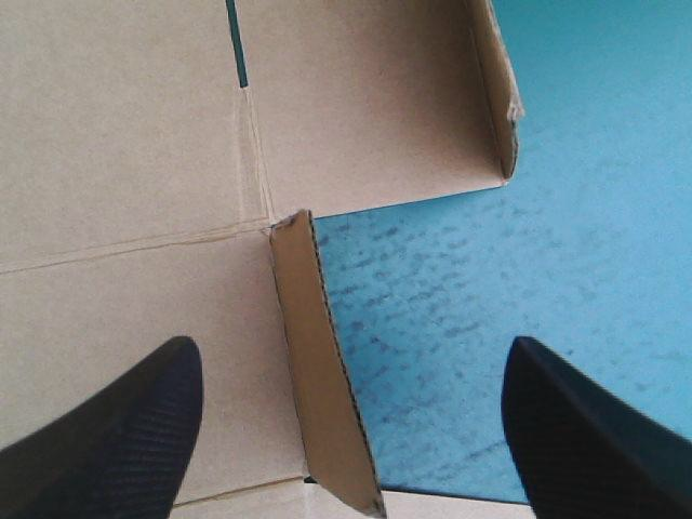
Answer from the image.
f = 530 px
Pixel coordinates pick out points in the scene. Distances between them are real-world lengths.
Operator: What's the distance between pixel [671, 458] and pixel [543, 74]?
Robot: 0.198 m
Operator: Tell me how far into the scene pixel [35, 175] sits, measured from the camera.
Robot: 0.215 m
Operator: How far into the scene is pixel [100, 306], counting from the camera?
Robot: 0.212 m
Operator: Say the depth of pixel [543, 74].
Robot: 0.238 m
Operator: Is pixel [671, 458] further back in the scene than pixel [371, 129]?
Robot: no
